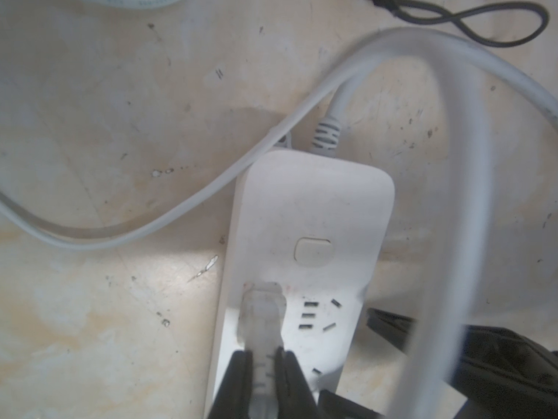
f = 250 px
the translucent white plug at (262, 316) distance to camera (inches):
4
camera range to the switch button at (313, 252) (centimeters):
11
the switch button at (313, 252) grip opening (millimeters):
12
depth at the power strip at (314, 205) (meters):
0.10
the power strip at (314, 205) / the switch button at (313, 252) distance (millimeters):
19
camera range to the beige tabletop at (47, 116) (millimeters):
98
